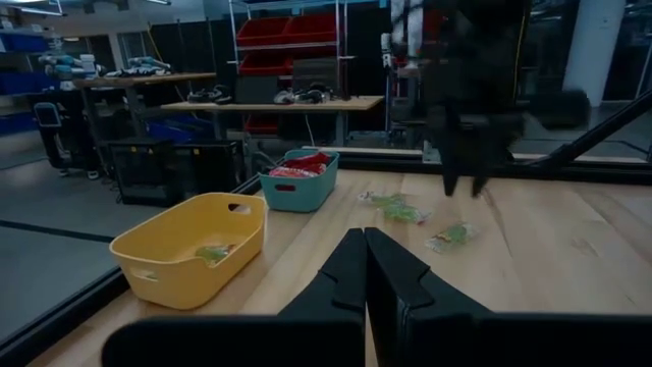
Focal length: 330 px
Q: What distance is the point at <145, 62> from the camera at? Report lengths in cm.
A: Approx. 353 centimeters.
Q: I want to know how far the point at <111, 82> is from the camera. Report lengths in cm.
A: Approx. 302 centimeters.
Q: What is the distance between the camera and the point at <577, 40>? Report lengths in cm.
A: Approx. 446 centimeters.
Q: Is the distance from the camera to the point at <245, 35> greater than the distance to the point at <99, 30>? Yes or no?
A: No.
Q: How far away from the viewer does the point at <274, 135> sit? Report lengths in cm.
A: Approx. 343 centimeters.
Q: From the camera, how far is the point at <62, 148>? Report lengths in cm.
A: Approx. 345 centimeters.
